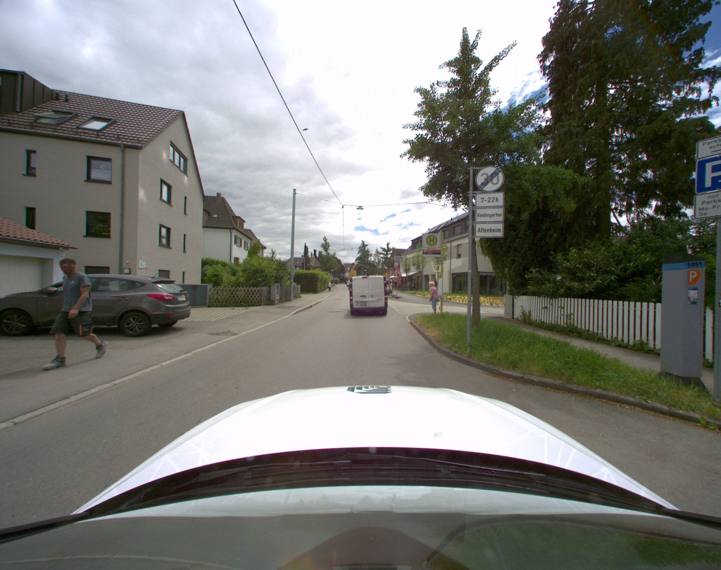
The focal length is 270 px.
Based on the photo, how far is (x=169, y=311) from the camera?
7756mm

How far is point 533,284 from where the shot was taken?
31.9 feet

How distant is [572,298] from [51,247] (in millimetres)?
16643

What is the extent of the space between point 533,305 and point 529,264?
6.96ft

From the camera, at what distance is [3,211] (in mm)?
12906

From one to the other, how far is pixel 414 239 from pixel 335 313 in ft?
130

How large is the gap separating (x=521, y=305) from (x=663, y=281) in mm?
7463

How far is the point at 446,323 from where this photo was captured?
776cm

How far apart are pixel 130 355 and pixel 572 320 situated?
453 inches

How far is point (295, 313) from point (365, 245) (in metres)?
63.8

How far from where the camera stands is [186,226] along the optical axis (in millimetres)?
20385

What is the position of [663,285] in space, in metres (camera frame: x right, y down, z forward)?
(4.30, 0.03, 3.89)

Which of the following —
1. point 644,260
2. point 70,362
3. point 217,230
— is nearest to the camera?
point 70,362

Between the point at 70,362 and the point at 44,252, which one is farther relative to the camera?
the point at 44,252

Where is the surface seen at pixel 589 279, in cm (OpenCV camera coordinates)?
(646, -12, 778)

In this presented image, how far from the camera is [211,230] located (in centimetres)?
3435

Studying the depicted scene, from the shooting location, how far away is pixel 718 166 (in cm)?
328

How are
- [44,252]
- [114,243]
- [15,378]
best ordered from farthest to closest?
[114,243]
[44,252]
[15,378]

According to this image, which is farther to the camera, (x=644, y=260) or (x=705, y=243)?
(x=644, y=260)

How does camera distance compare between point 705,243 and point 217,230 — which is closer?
point 705,243

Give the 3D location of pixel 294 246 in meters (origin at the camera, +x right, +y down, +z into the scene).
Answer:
(-5.47, -2.84, 20.84)

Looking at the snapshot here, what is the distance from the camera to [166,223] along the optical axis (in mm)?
17335

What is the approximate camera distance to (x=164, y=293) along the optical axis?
7790 mm
